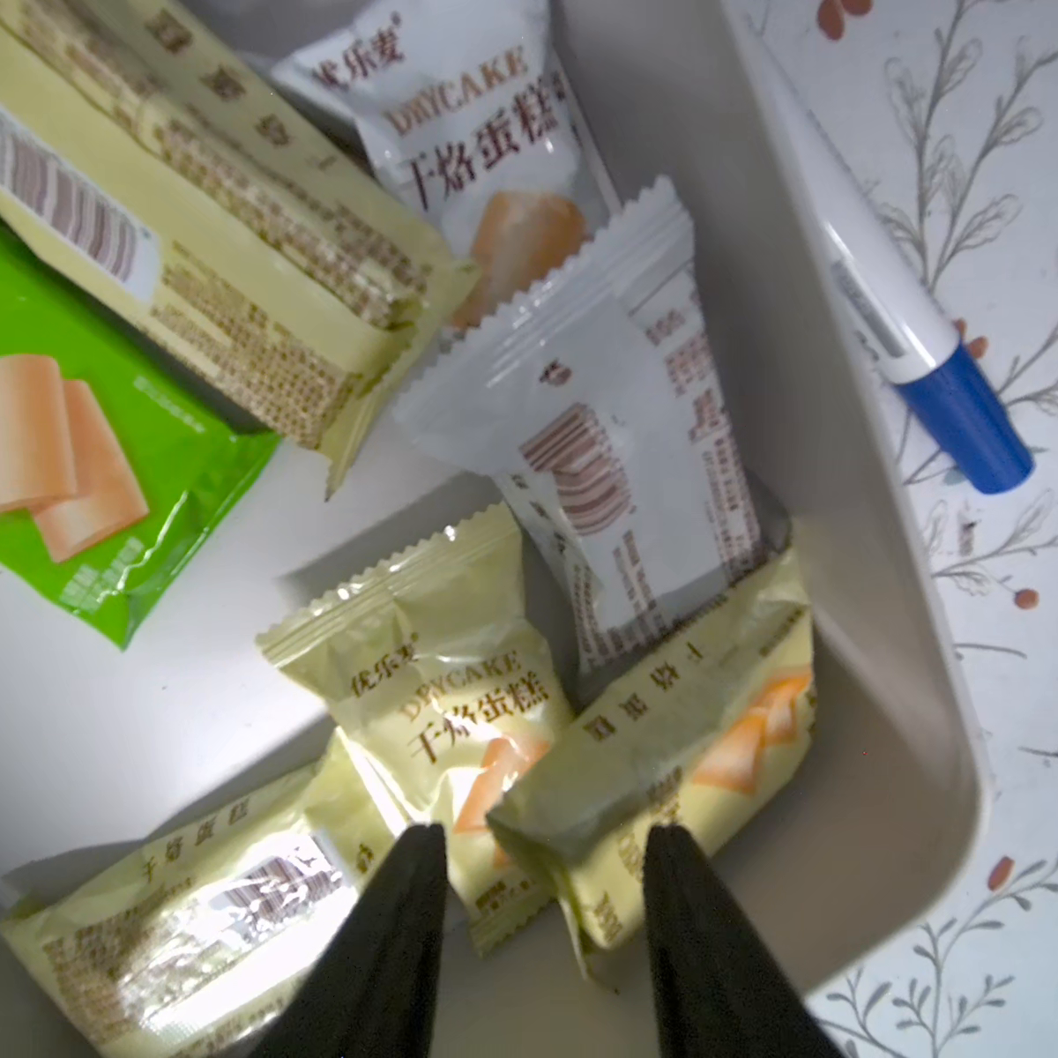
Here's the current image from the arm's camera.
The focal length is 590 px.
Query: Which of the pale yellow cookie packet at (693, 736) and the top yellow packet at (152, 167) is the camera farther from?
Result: the pale yellow cookie packet
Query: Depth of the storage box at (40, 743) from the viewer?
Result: 12.2 cm
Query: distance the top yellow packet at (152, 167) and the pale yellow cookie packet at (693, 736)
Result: 11.5 cm
